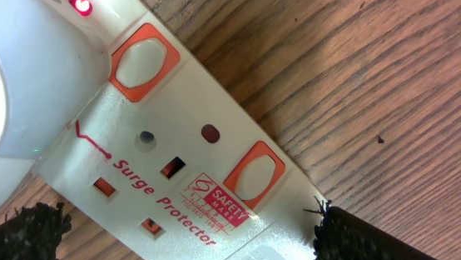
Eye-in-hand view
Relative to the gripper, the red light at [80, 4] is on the left.
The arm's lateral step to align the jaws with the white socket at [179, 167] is 0.004m to the left.
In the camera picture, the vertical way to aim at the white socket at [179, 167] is up.
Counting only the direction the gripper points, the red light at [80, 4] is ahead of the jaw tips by 0.010m.
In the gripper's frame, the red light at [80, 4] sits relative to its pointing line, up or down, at 0.069m up.
